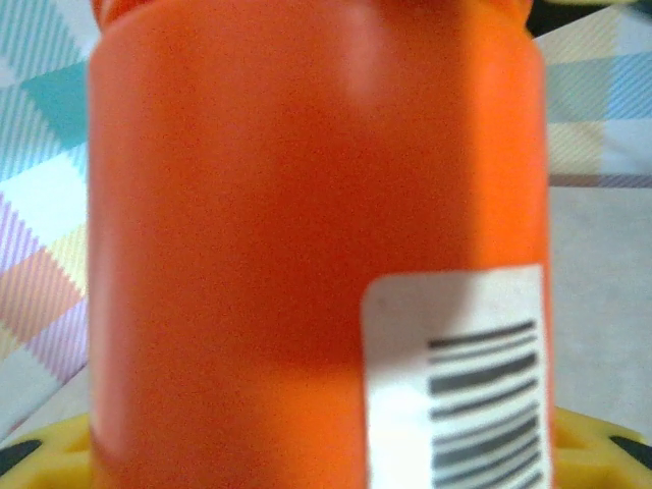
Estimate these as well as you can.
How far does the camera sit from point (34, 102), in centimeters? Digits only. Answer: 48.2
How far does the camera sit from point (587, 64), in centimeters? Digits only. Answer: 55.0
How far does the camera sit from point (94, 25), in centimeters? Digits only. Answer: 53.4
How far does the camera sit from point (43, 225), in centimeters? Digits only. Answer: 50.0
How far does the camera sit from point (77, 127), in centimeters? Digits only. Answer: 52.5
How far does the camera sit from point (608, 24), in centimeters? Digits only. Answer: 51.6
